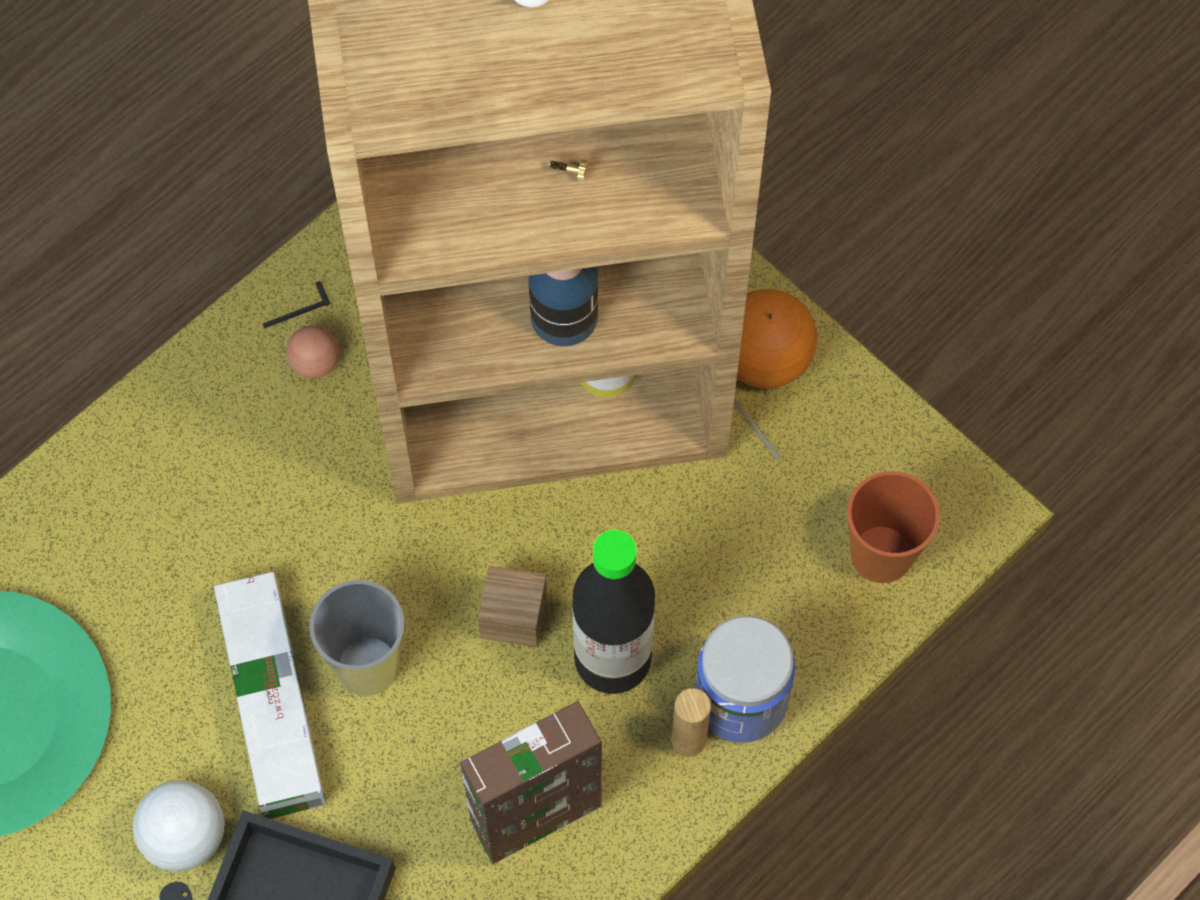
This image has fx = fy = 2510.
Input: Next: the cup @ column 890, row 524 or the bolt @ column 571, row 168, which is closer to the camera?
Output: bolt
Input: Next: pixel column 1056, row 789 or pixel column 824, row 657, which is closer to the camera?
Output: pixel column 824, row 657
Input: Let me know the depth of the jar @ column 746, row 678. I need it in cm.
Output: 183
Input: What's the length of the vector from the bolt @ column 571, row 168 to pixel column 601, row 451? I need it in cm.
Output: 37
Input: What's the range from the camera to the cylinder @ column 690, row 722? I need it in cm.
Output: 183
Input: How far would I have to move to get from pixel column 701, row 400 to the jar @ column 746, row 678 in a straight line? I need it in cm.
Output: 26
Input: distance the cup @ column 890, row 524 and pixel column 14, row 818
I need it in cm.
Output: 71
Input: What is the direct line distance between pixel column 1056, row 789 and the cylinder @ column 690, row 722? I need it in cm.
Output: 92
